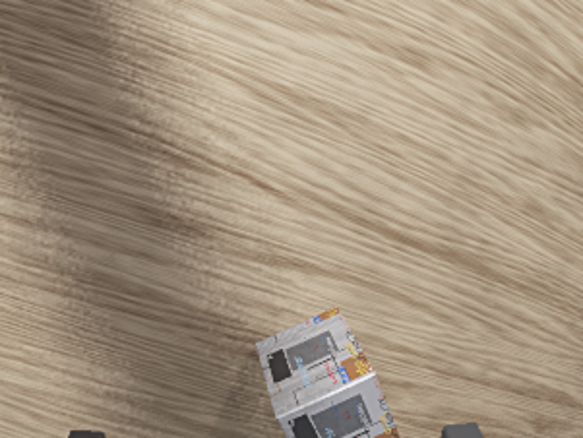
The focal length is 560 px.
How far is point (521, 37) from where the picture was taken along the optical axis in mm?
273

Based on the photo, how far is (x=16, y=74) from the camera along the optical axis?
23.2cm

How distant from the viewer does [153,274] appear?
275 millimetres

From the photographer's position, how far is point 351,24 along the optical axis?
25.5 centimetres

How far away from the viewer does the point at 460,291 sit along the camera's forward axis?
12.36 inches

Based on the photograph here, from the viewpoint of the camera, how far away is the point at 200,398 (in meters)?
0.303

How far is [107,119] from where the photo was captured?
0.812ft

